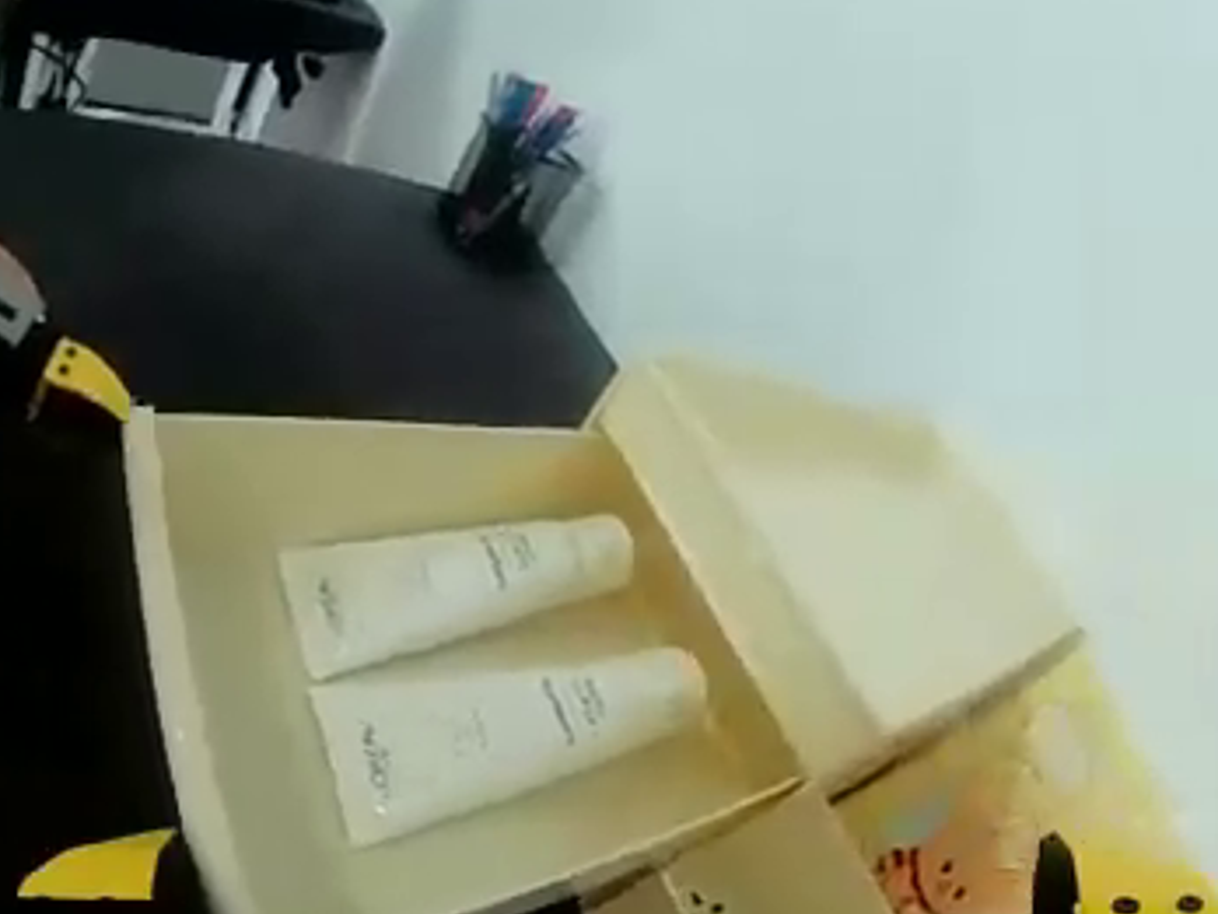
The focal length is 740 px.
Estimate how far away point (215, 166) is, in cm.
44.7
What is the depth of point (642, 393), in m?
0.222
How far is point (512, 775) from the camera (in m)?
0.170
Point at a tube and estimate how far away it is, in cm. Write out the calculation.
Location: (390, 597)
Opposite edges: (453, 534), (467, 635)
Size in pixels = sqrt((467 - 453)^2 + (635 - 534)^2) = 102 px
Physical size: about 2.8 cm
Depth = focal length * physical size / size in pixels = 740 * 2.8 / 102 = 20.3 cm
